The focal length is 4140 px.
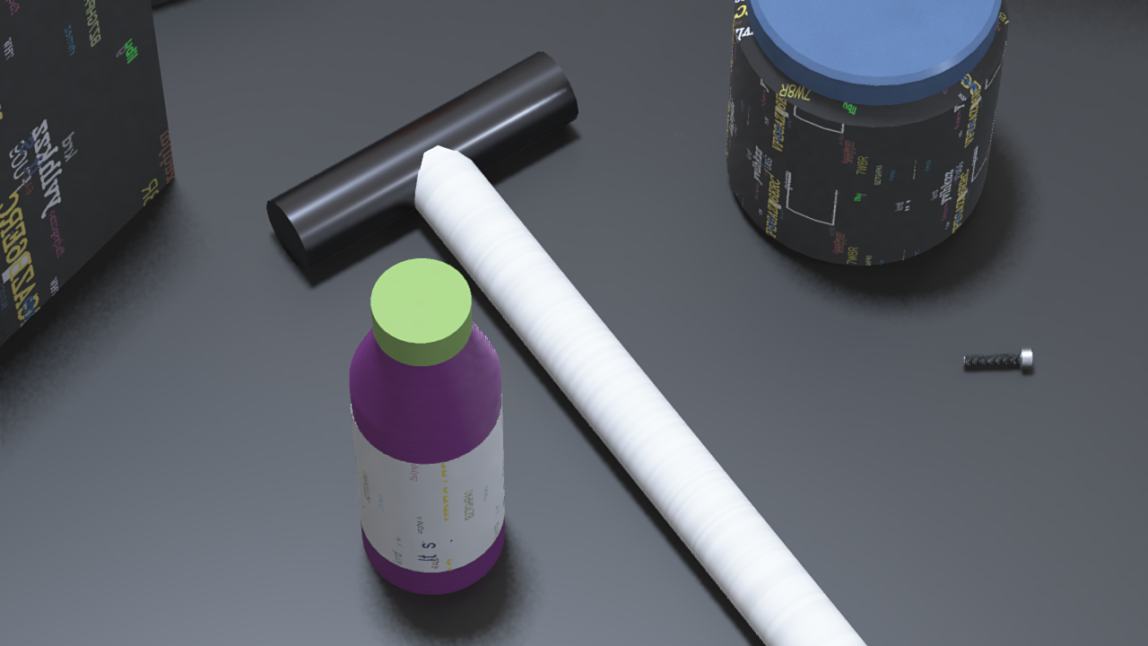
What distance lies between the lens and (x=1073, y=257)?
4.625 feet

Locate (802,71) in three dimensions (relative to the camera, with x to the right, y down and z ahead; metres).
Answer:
(0.073, -0.080, 1.326)

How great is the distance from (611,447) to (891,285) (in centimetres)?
12.0

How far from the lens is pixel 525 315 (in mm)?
1372

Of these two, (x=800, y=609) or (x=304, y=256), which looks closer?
(x=800, y=609)

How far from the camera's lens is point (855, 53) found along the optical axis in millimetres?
1323

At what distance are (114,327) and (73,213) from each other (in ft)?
0.139

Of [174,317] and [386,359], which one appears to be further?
[174,317]

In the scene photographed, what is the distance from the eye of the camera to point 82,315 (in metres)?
1.396

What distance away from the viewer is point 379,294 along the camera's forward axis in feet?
4.051

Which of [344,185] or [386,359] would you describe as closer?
[386,359]

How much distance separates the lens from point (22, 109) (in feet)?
4.301

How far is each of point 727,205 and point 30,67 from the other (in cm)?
25.7

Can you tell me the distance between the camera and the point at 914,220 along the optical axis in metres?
1.383

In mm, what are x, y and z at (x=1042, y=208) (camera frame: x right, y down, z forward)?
(161, -39, 1420)

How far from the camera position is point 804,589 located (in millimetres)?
1313

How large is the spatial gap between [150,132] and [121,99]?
3.2 cm
